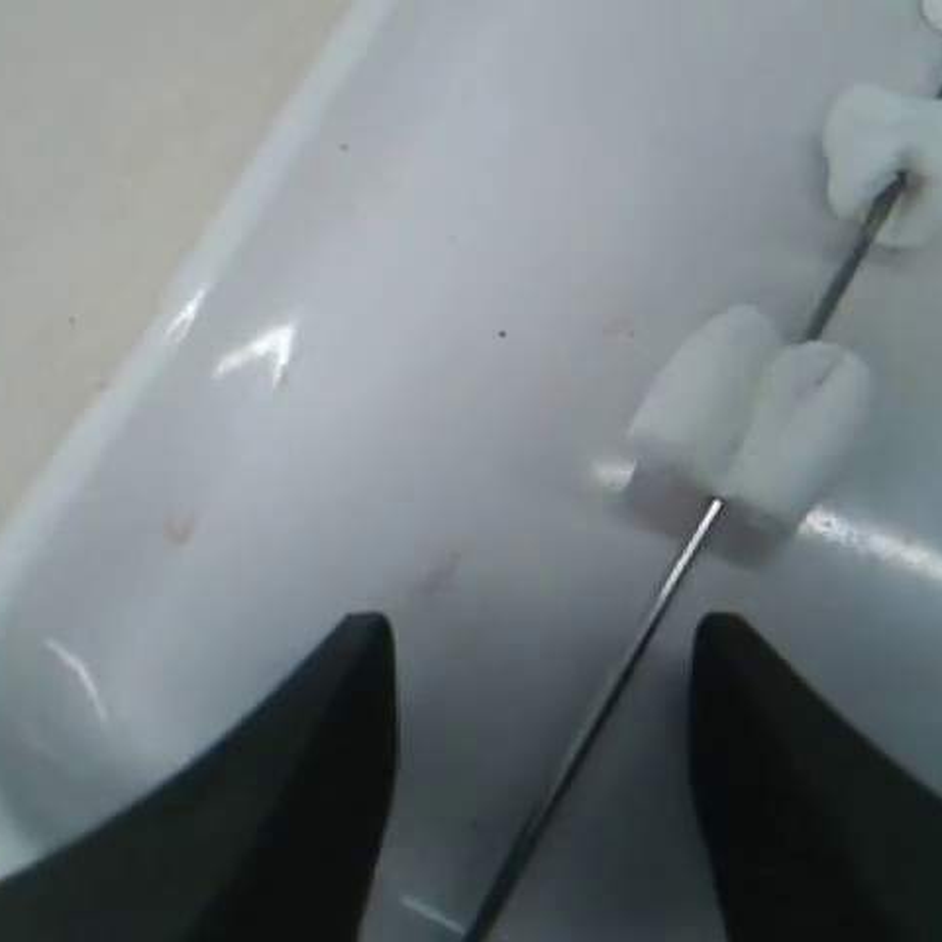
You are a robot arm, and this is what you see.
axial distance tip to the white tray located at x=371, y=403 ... 3.5 centimeters
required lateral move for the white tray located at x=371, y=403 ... left
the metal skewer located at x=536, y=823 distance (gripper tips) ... 1.8 centimeters
